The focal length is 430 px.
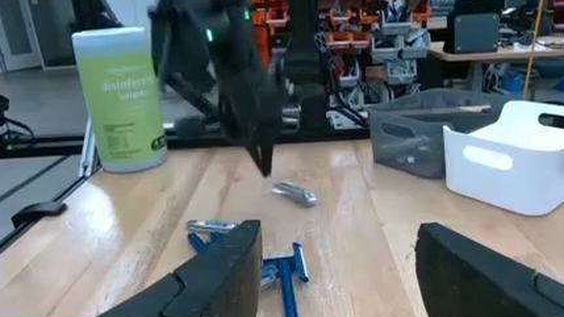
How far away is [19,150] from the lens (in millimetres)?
763

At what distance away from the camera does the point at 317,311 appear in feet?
1.144

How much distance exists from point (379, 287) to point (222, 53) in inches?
10.42

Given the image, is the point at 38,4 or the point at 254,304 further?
the point at 38,4

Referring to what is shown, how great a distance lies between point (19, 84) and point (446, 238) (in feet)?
18.875

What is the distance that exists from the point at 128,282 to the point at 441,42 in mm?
2456

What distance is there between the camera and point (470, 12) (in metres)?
2.219

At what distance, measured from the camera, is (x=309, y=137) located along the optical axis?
29.85 inches

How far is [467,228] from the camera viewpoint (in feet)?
1.473

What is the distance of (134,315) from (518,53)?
252.6 centimetres

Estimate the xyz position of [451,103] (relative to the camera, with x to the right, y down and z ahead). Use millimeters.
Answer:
(282, -92, 701)

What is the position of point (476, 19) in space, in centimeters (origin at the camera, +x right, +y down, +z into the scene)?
(102.1, -73.0, 220.5)

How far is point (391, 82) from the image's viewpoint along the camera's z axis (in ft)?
7.986

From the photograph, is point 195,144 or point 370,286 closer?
point 370,286

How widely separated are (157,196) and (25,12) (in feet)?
17.991

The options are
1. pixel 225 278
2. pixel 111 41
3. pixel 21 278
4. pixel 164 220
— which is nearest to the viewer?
pixel 225 278

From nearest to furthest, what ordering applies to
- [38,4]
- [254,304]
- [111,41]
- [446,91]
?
[254,304]
[111,41]
[446,91]
[38,4]

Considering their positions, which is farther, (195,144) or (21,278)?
(195,144)

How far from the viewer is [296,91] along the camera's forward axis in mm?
732

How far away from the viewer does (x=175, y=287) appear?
0.070 metres

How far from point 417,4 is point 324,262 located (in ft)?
7.575

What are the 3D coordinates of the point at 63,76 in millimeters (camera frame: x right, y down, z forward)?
(-2583, -964, 5116)

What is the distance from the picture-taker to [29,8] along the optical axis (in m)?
4.974
